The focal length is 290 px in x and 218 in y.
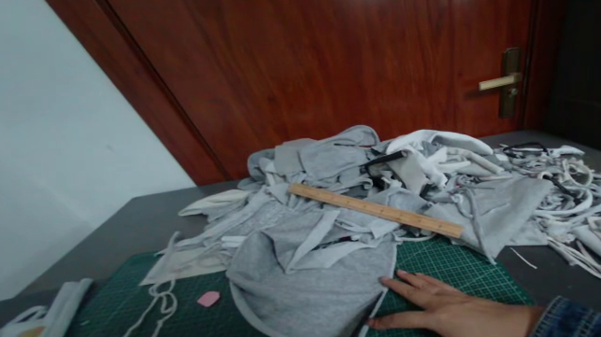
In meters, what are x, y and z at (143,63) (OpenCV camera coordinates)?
(-0.301, -0.282, 0.787)

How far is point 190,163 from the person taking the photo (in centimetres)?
89.0

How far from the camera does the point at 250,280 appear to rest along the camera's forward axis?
42.5 cm

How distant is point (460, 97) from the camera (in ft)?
2.480

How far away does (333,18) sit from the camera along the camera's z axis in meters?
0.716

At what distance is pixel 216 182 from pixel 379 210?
0.584 metres

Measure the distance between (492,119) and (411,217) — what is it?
1.986ft

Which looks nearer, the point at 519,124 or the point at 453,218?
the point at 453,218

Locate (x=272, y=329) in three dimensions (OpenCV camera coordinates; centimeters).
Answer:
(-3.4, 25.0, 34.5)

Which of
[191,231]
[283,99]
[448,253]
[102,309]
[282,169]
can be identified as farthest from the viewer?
[283,99]

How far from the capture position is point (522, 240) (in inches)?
13.35

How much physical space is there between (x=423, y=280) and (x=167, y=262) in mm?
411

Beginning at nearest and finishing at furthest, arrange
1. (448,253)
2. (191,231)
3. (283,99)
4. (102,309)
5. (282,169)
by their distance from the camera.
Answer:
(448,253), (102,309), (282,169), (191,231), (283,99)

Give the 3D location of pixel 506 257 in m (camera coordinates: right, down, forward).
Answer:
(0.276, 0.163, 0.331)

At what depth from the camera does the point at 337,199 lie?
50.1 centimetres

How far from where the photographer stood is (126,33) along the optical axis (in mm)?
761

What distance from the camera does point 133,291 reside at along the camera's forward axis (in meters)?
0.497

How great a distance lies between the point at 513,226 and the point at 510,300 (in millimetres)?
138

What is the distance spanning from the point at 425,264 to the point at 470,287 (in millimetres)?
74

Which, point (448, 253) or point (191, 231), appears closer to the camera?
point (448, 253)

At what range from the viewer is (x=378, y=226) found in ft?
1.383

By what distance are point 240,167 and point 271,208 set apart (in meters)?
0.367

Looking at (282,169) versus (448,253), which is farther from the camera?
(282,169)
